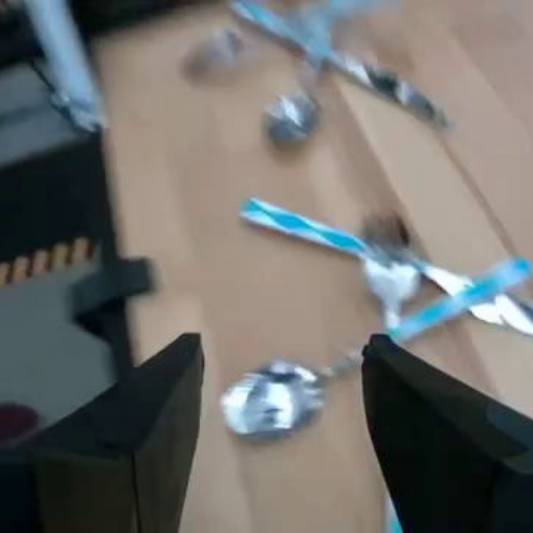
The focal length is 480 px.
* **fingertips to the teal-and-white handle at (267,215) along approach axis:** 20 cm
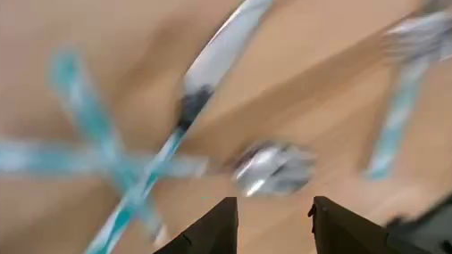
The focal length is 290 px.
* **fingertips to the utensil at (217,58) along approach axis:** 7 cm
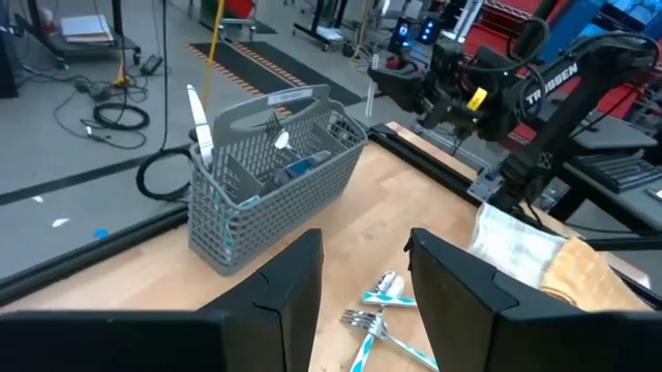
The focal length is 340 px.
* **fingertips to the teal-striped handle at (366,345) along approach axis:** 23 cm
